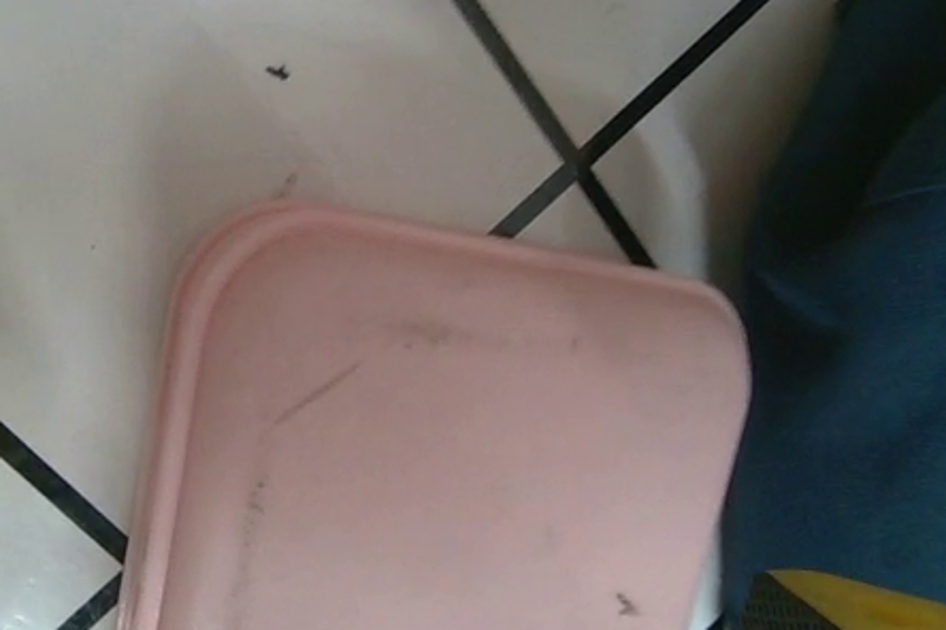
Query: Image question: is the backpack at (x=900, y=322) up or down from the flat pink case at (x=442, y=514)?
Result: up
Query: From the viewpoint of the camera, is the flat pink case at (x=442, y=514) to the right or left of the backpack at (x=900, y=322)?
Result: left
